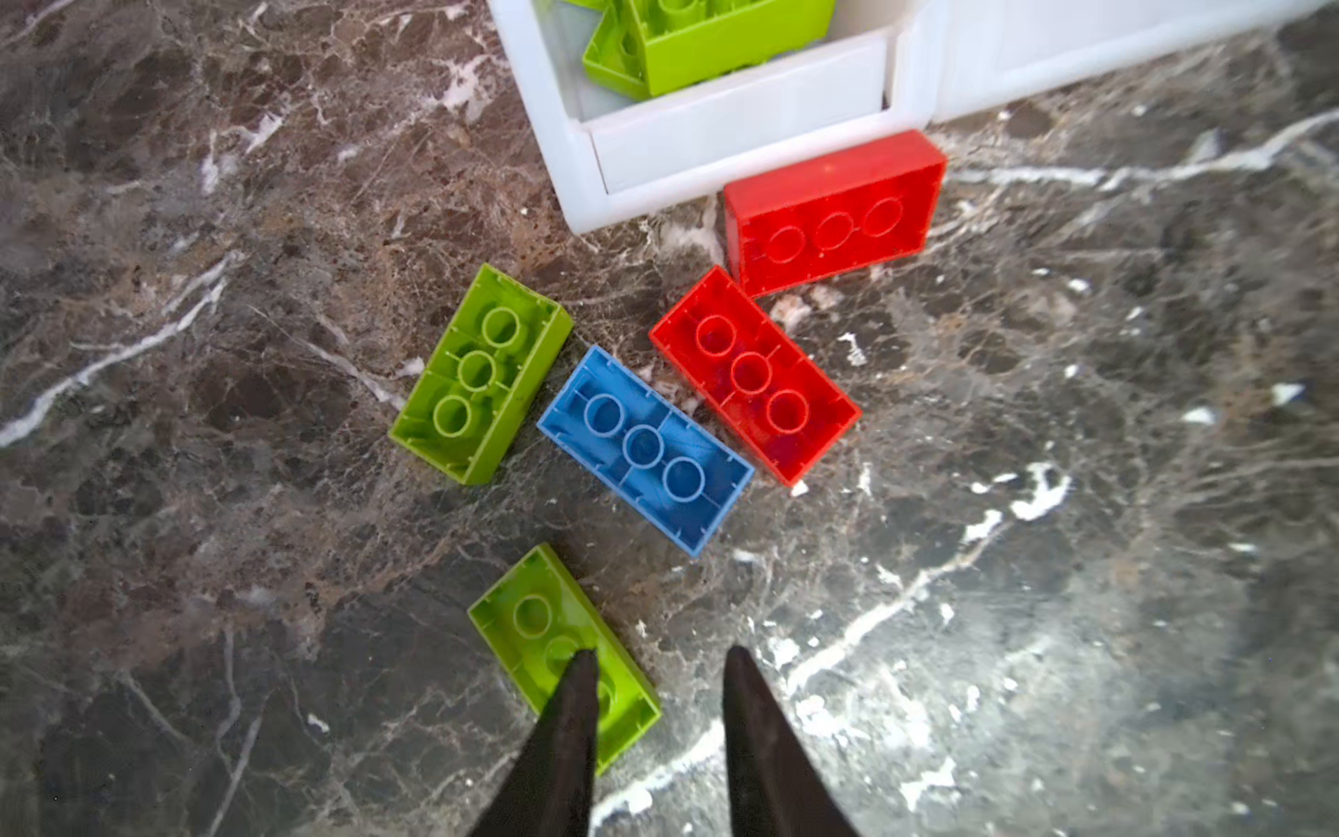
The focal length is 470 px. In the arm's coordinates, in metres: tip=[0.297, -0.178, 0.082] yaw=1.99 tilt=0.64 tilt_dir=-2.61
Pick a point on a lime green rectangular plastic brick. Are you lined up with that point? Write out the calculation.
Lime green rectangular plastic brick: pixel (537, 620)
Going straight down, the gripper lands at: (669, 595)
Gap right in the picture: about -0.044 m
Gap up in the picture: about -0.006 m
Picture right, in the arm's axes = (cos(yaw), sin(yaw)) = (cos(1.99), sin(1.99)) = (-0.407, 0.913)
Picture up, in the arm's axes = (-sin(yaw), cos(yaw)) = (-0.913, -0.407)
Move = gap right * picture right + gap up * picture up = -0.044 * (-0.407, 0.913) + (-0.006) * (-0.913, -0.407) = (0.023, -0.038) m
Goal = tip + move = (0.297, -0.178) + (0.023, -0.038) = (0.320, -0.216) m
Distance to move = sqrt(0.023^2 + (-0.038)^2) = 0.044 m
Lined up (within 0.02 m)? 0.044 >= 0.02, so no
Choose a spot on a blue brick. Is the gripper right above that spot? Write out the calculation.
Blue brick: pixel (667, 466)
Going straight down, the gripper lands at: (669, 595)
Gap right in the picture: about 0.001 m
Gap up in the picture: about 0.041 m
Picture right, in the arm's axes = (cos(yaw), sin(yaw)) = (cos(1.99), sin(1.99)) = (-0.407, 0.913)
Picture up, in the arm's axes = (-sin(yaw), cos(yaw)) = (-0.913, -0.407)
Move = gap right * picture right + gap up * picture up = 0.001 * (-0.407, 0.913) + 0.041 * (-0.913, -0.407) = (-0.038, -0.016) m
Goal = tip + move = (0.297, -0.178) + (-0.038, -0.016) = (0.259, -0.194) m
Distance to move = sqrt((-0.038)^2 + (-0.016)^2) = 0.041 m
Lined up (within 0.02 m)? 0.041 >= 0.02, so no
